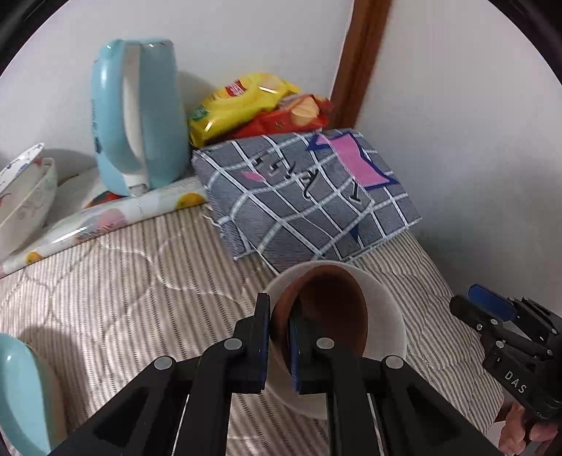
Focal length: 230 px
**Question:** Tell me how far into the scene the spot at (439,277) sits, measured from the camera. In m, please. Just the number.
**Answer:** 0.266

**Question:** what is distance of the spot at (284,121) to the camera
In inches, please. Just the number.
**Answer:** 11.6

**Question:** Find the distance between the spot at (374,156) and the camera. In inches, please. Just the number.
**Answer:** 12.3

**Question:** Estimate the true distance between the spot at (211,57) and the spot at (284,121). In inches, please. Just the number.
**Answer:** 7.7

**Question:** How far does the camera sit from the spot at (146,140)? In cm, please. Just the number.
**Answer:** 21.5

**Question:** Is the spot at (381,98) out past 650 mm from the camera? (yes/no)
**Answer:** no

